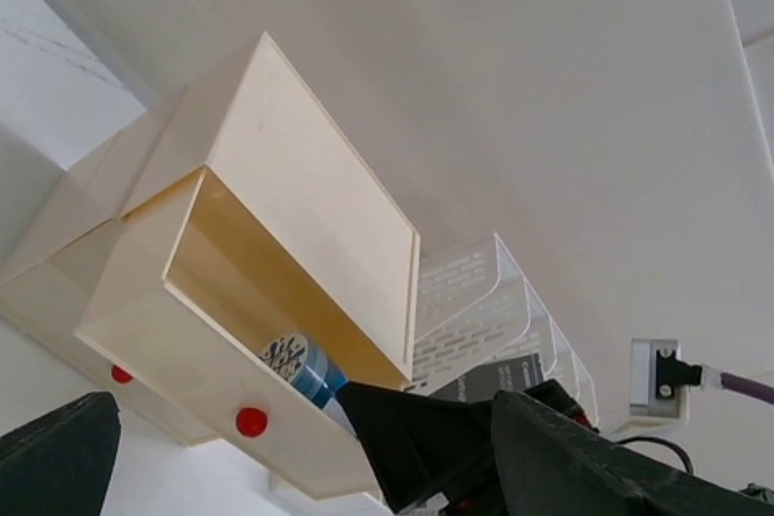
<question>How far ahead, along the approach direction, is the red knob located at x=252, y=420 from the gripper fingers?</question>
<answer>11.9 centimeters</answer>
<question>For alignment with the red knob located at x=252, y=420, would you move the gripper left or right?</question>
<answer>left</answer>
